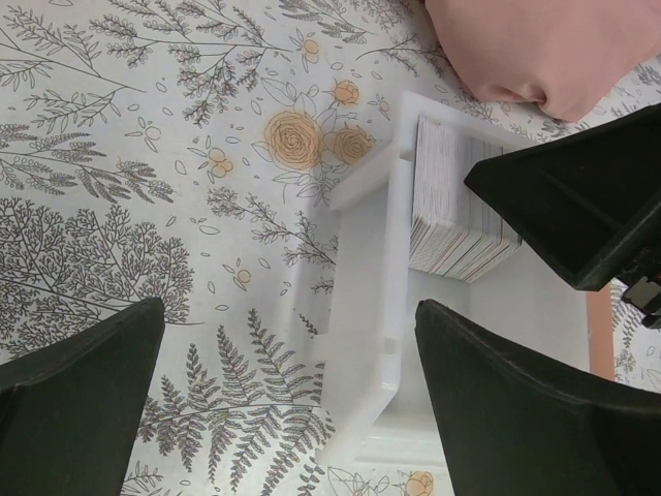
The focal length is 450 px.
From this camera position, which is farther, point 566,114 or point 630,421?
point 566,114

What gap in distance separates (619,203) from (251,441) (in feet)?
0.64

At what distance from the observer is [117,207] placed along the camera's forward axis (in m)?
0.22

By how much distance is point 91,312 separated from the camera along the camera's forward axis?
0.21m

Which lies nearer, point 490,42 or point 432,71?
point 490,42

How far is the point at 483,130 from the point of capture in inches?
9.25

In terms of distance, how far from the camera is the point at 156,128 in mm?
242

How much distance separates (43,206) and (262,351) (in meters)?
0.13

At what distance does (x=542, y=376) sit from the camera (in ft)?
0.28

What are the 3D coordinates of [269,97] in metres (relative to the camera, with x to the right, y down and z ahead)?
(-0.039, -0.094, 0.276)

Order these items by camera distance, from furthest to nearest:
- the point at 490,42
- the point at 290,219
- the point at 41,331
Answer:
the point at 490,42 → the point at 290,219 → the point at 41,331

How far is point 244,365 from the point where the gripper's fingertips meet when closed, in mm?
102

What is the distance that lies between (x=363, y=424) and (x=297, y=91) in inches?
8.00

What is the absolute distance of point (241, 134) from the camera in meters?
0.26

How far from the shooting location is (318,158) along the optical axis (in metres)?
0.28

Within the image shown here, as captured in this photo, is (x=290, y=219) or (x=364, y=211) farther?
(x=290, y=219)

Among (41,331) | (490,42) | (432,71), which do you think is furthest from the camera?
(432,71)

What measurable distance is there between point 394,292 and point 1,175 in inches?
7.70

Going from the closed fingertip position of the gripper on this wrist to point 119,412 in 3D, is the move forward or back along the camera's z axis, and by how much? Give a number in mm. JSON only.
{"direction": "back", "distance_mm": 41}

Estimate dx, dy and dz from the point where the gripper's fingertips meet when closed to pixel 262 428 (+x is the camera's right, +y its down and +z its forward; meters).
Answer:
(-0.023, 0.075, 0.083)

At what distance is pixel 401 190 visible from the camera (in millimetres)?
204

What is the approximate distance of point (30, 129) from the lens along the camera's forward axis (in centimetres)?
21.4

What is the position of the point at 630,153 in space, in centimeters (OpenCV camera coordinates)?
(10.6, -3.3, 16.5)

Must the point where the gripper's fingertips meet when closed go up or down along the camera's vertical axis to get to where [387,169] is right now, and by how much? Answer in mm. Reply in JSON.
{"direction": "up", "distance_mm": 57}

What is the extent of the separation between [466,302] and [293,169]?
0.15m

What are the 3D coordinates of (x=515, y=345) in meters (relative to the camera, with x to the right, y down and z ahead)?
(0.043, 0.023, 0.106)
